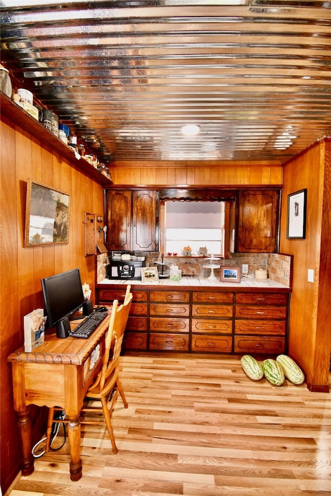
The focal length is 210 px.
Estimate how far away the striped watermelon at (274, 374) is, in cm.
246.3
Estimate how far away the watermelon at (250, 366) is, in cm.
255.1
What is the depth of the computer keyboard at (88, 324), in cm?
181.7
